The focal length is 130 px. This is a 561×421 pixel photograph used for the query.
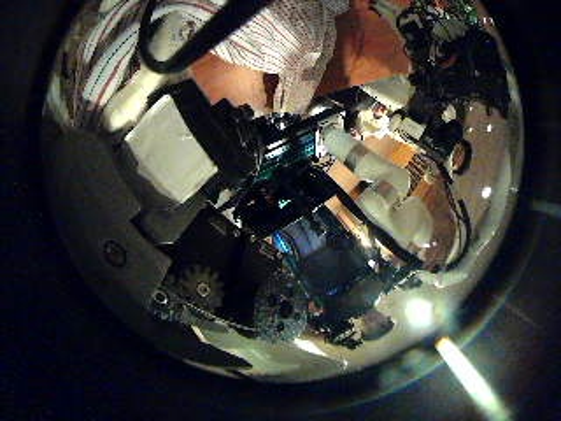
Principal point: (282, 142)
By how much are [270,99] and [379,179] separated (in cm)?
34.6

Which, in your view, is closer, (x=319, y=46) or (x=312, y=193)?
(x=319, y=46)

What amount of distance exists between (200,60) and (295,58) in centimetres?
15.4

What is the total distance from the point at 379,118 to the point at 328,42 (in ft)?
2.713

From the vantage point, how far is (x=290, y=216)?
393mm

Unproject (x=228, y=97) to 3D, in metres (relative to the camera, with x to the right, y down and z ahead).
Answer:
(-0.090, -0.075, 0.207)

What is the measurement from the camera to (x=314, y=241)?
2.123ft

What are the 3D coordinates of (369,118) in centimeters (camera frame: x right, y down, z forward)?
(61.4, -16.8, 83.1)

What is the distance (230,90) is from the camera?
0.202 metres

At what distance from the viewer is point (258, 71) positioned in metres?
0.206

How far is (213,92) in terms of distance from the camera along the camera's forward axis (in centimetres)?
18.9

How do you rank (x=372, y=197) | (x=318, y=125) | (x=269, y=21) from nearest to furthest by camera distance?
(x=269, y=21), (x=372, y=197), (x=318, y=125)

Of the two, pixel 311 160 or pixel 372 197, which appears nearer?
pixel 372 197

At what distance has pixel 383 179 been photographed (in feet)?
0.965

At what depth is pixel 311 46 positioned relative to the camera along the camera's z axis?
205 millimetres

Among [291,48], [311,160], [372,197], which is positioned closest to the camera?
[291,48]

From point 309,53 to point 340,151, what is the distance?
1.002 feet

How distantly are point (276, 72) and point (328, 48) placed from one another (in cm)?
12.6

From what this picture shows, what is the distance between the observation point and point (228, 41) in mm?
150

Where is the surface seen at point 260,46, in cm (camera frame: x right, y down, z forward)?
(-3.4, -14.7, 17.5)

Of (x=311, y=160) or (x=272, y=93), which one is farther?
(x=311, y=160)

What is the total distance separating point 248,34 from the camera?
0.508ft

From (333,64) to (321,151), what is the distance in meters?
0.328
